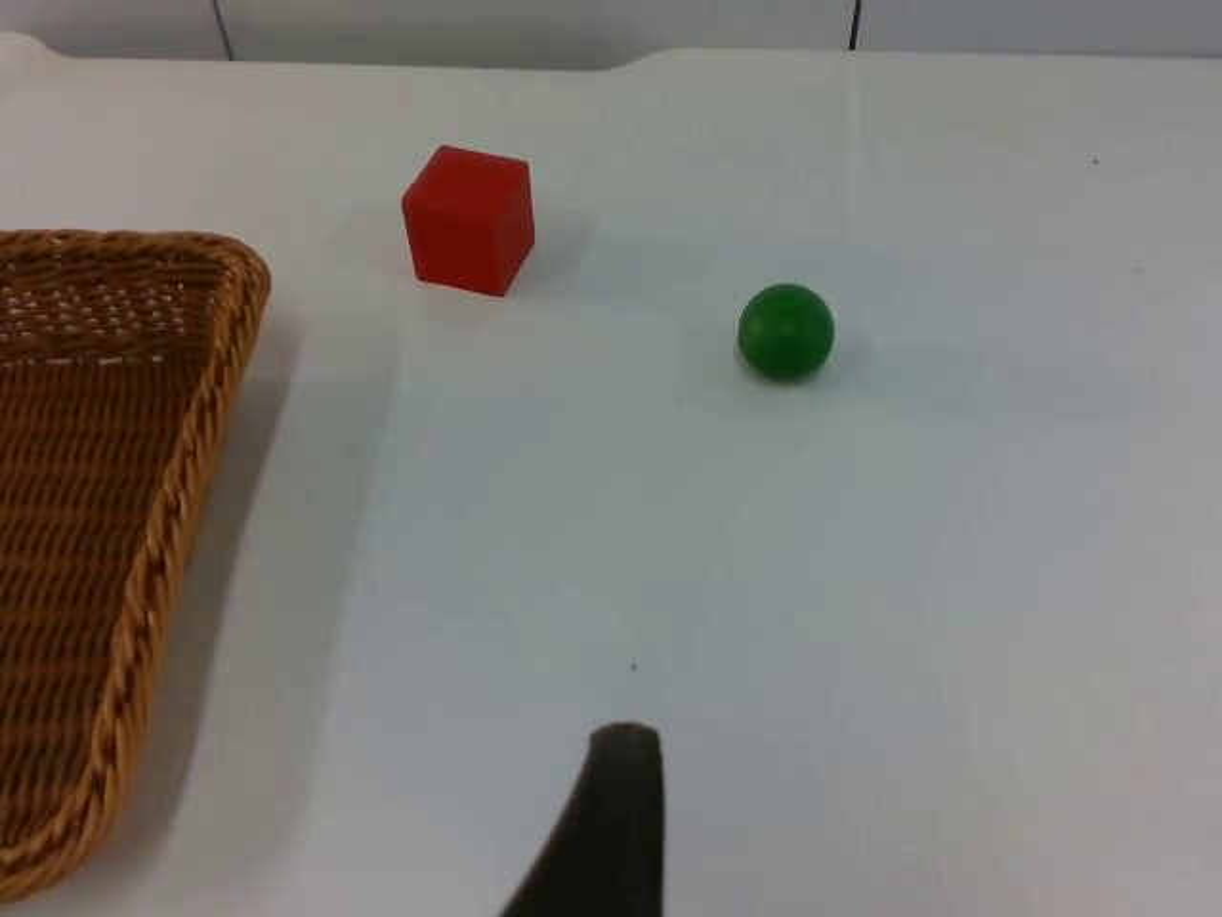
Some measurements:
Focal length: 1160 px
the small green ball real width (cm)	4
